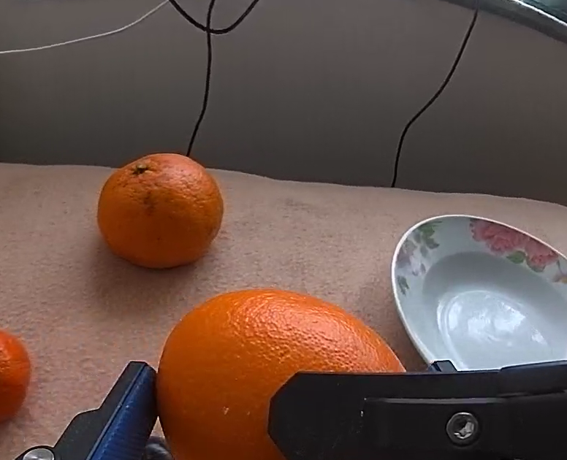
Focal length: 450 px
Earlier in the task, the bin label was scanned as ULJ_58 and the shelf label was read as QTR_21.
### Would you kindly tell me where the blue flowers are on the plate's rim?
The large flowers on the plate's rim are actually pink, not blue.

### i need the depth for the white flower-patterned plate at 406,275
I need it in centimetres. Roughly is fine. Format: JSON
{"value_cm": 25}

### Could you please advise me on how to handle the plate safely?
Please grip it gently by the rim and keep it level, as it could chip or break if dropped.

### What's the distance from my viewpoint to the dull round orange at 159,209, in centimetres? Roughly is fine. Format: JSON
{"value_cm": 23}

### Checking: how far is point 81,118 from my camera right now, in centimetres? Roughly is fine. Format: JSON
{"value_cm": 43}

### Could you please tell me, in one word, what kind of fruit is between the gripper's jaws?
Orange

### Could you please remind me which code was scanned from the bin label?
It was ULJ_58.

